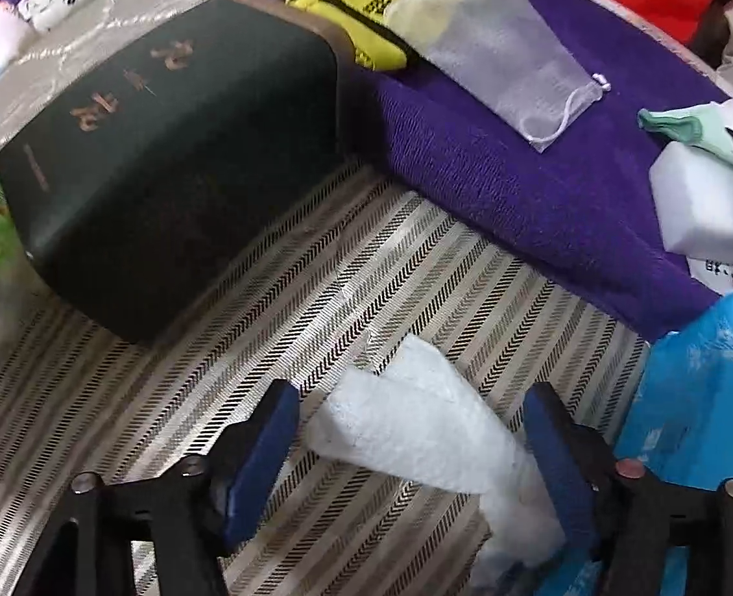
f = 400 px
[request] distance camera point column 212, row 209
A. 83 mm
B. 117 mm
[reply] B
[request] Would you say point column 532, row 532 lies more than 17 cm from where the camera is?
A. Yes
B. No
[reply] B
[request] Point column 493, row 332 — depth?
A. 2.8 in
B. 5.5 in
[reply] B
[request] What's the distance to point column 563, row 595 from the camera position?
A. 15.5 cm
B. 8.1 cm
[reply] B
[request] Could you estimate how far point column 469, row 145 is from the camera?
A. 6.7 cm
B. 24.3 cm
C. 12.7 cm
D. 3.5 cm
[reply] C
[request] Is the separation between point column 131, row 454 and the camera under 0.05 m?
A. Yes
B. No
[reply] B
